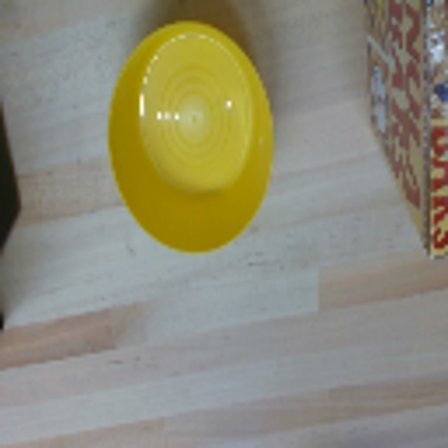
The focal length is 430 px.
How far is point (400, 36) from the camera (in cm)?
24.1
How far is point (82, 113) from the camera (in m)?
0.33
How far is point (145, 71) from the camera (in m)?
0.32
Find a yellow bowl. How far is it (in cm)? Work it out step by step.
Position in the image: (190, 127)
Edge pixels: (110, 136), (271, 136)
Apparent size = 271 - 110 = 161 px
Actual size ~ 11.5 cm
Depth = focal length * actual size / apparent size = 430 * 11.5 / 161 = 30.7 cm
